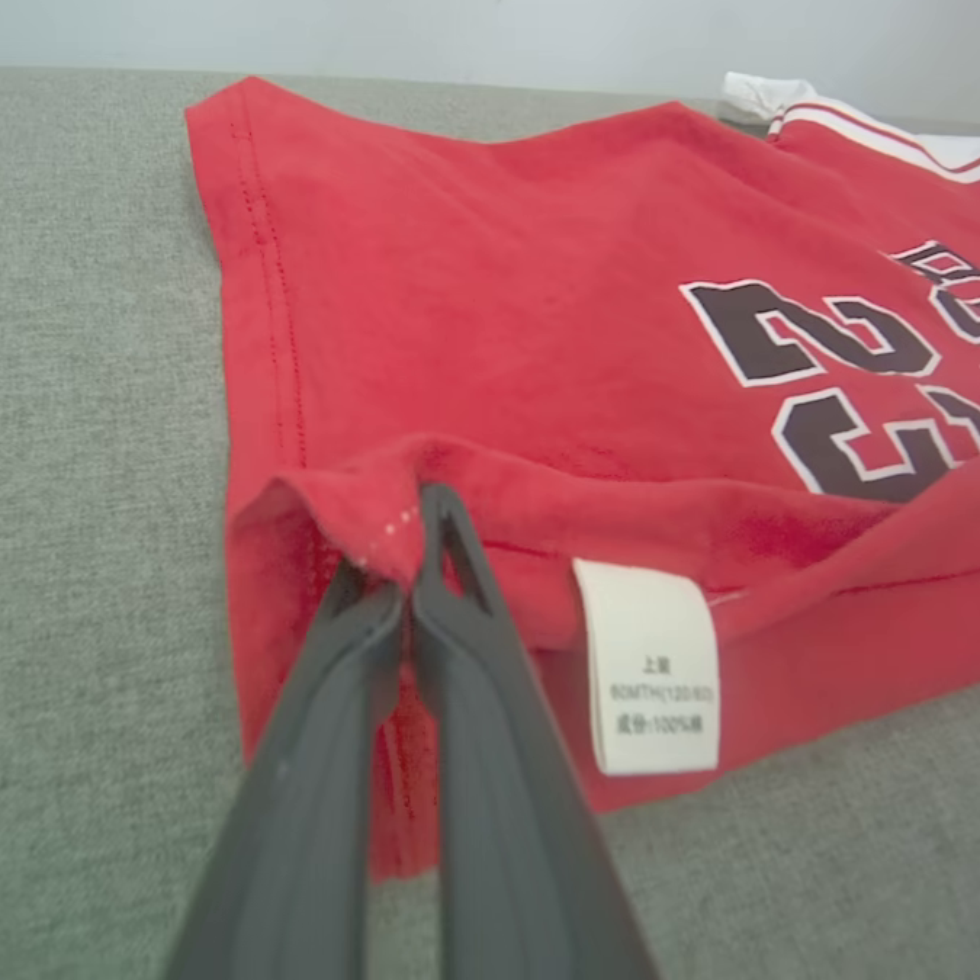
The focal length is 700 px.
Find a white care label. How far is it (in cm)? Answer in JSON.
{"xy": [654, 665], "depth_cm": 11.6}
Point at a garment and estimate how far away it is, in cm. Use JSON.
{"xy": [712, 339], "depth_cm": 21.0}
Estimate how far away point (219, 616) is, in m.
0.14
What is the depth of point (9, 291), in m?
0.18
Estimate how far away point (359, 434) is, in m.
0.16
